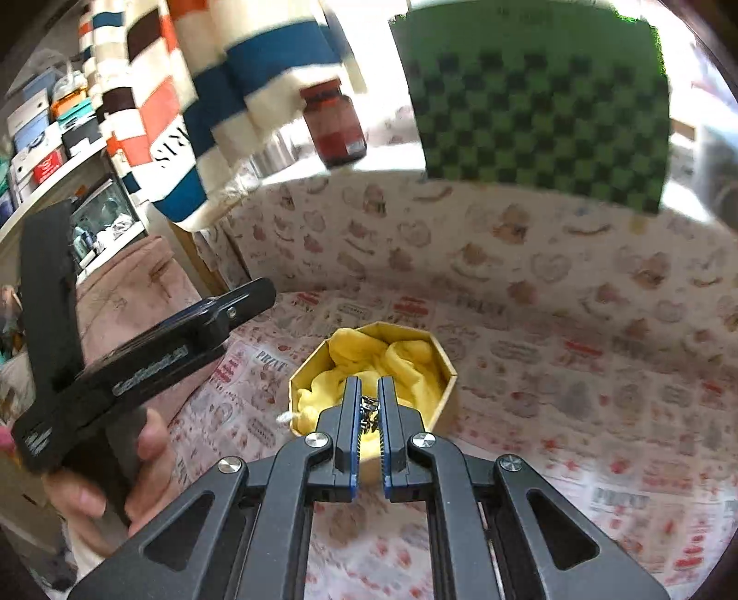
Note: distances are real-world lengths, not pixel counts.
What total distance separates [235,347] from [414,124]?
1.165 ft

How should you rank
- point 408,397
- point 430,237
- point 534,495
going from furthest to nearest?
point 430,237, point 408,397, point 534,495

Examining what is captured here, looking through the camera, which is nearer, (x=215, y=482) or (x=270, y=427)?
(x=215, y=482)

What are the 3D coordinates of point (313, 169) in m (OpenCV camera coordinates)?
(-0.066, -0.170, 0.302)

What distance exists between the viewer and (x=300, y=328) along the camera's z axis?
0.335m

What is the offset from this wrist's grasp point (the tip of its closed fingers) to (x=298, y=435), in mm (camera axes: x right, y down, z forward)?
(-48, 46, 43)

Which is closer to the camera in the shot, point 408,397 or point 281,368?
point 408,397

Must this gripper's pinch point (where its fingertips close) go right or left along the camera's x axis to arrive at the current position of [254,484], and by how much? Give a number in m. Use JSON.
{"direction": "left", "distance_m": 0.033}

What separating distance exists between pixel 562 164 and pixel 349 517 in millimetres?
270

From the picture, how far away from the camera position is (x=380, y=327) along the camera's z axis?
24.3 centimetres

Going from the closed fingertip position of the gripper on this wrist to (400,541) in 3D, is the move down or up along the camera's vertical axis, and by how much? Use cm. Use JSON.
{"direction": "down", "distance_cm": 11.4}

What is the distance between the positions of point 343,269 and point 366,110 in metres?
0.214

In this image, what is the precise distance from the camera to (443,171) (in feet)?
0.588

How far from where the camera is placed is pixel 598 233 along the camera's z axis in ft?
0.509

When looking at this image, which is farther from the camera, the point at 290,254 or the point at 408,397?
the point at 290,254

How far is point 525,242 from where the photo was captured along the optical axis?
0.666 feet

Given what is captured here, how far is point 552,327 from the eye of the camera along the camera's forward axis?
22.1cm

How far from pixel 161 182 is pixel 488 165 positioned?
17.85 inches

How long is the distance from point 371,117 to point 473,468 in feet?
1.203

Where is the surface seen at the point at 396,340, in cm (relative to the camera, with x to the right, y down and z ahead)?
(2.4, 2.4, 23.6)

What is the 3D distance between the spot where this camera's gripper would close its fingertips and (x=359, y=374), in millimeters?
102

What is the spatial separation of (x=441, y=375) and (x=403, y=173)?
0.171 meters

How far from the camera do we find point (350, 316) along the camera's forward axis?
1.016ft

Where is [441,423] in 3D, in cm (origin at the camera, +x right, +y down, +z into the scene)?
(4.6, 7.0, 16.6)

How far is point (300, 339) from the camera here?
310 millimetres

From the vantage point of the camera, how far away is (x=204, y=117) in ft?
0.668

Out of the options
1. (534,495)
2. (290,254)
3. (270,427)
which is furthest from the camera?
(290,254)
